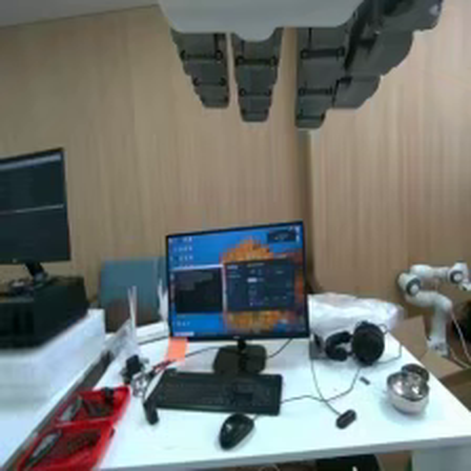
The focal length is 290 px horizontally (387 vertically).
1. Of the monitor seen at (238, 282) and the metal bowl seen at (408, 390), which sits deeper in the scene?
Looking at the monitor seen at (238, 282) and the metal bowl seen at (408, 390), the one further back is the monitor.
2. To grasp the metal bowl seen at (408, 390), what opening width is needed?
The span of the metal bowl seen at (408, 390) from edge to edge is 0.094m.
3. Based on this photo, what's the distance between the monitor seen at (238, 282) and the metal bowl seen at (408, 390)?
A string stretched from the monitor seen at (238, 282) to the metal bowl seen at (408, 390) would measure 0.603m.
